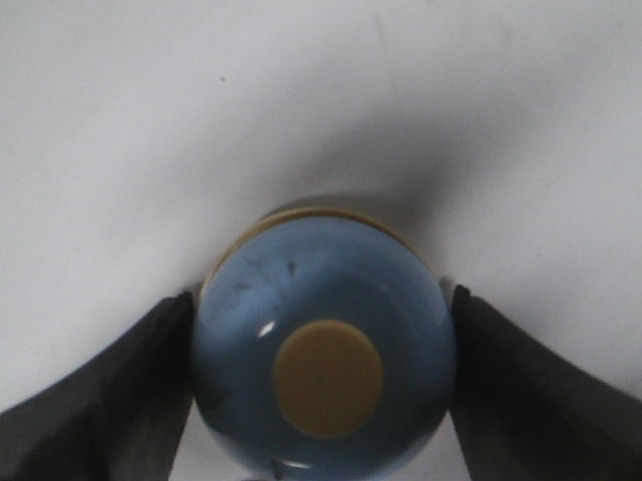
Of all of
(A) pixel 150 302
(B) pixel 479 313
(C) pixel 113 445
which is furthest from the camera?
(A) pixel 150 302

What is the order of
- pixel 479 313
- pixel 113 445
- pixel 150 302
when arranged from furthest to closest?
1. pixel 150 302
2. pixel 479 313
3. pixel 113 445

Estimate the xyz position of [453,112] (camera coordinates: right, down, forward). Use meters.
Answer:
(0.036, -0.029, 0.133)

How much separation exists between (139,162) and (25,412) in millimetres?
74

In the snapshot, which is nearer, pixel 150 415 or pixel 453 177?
pixel 150 415

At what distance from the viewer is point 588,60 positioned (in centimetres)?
13.5

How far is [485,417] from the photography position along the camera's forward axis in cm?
9.6

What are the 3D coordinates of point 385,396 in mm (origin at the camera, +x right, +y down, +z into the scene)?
(12, 33, 90)

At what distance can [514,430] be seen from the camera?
86 millimetres

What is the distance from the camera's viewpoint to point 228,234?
13.0cm

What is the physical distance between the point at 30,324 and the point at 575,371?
126 millimetres

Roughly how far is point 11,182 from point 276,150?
70mm

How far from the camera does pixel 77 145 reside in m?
0.131

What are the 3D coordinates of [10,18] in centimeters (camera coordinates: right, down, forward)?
(-8.4, -5.4, 13.3)

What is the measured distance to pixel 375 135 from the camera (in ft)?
0.434

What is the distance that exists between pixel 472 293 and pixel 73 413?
3.79 inches

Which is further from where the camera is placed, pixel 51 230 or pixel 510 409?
pixel 51 230

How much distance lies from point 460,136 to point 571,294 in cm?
5.1

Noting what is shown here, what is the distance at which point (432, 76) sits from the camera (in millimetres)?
134

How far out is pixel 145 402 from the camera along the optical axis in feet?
0.290

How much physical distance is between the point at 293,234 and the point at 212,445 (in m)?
0.065

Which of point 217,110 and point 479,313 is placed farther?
point 217,110

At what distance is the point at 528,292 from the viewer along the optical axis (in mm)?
131
